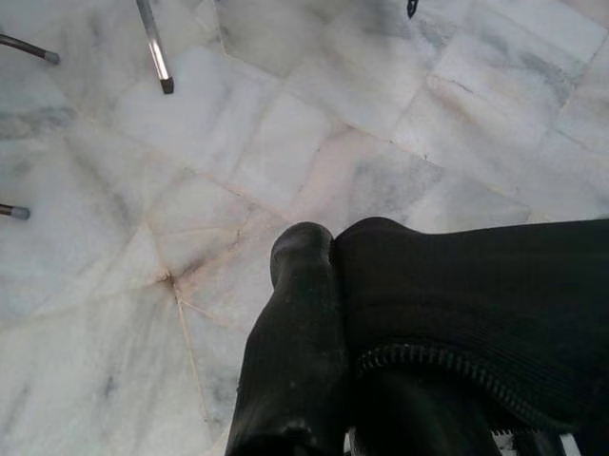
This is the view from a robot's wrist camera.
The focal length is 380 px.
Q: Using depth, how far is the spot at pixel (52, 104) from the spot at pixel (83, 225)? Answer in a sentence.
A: I'd say 0.312 meters.
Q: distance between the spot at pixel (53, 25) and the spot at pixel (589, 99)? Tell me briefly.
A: Close to 1.207 meters.
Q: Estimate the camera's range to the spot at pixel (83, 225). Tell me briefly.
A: Maybe 0.747 meters.
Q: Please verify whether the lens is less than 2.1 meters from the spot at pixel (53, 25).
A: Yes.
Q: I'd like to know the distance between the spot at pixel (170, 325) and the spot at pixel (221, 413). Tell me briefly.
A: Approximately 0.178 meters.
